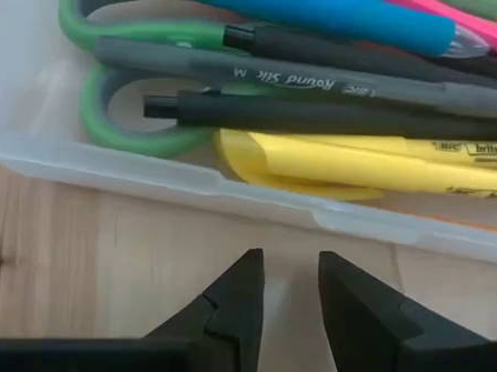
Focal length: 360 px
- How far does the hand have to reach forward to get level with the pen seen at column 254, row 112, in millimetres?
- 13 mm
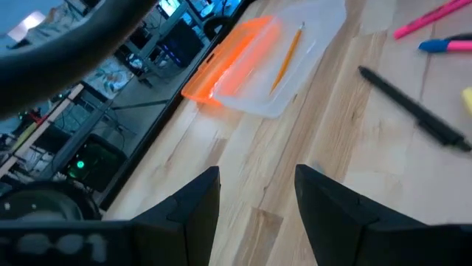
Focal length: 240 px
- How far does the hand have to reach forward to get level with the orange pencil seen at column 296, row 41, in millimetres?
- 328 mm
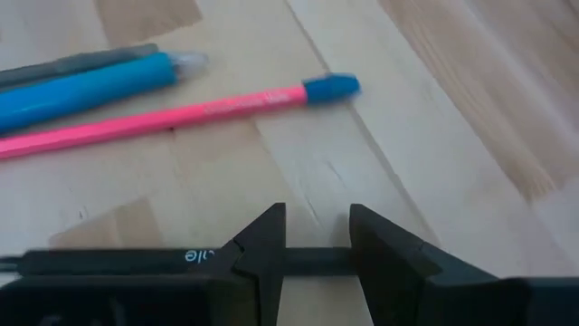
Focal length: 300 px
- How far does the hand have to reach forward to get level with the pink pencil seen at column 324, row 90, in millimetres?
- 20 mm
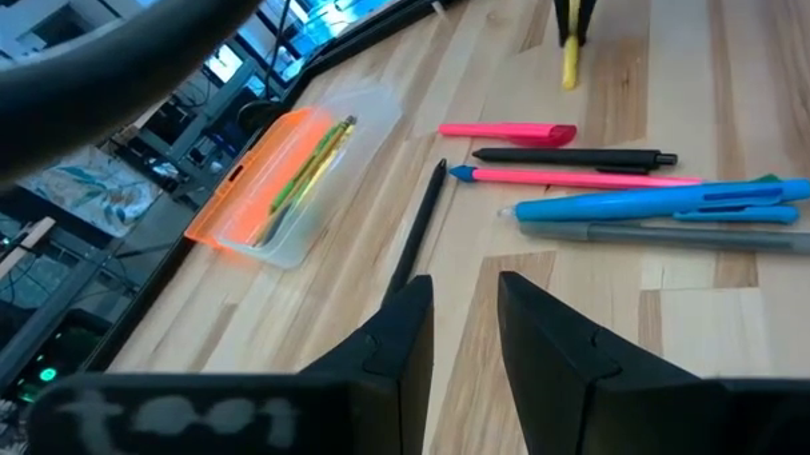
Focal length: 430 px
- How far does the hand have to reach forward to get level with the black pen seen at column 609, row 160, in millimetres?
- 144 mm
